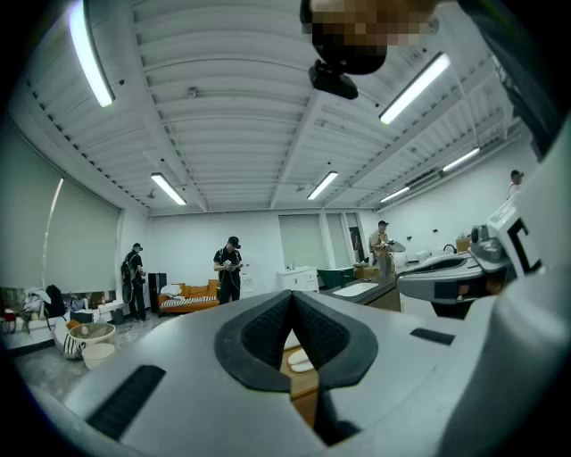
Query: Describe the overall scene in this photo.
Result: A wide fisheye view shows a large room with white walls, a ribbed white ceiling and long strip lights. Several people in caps stand around the room among furniture, baskets and white equipment. A grey gripper with dark, ridged jaws fills much of the foreground.
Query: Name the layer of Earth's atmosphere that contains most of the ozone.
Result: The stratosphere
Query: Distance, pixel <346, 195> to the sofa at pixel <187, 296>? Answer in meters. Just the number.
Result: 5.41
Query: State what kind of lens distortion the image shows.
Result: Fisheye distortion with dark corners
Query: Give me the depth of the sofa at pixel <187, 296>. Answer in meters. Just the number.
Result: 2.65
Query: Compute the depth of pixel <358, 271> in camera coordinates. Answer in meters. Just the number.
Result: 3.95
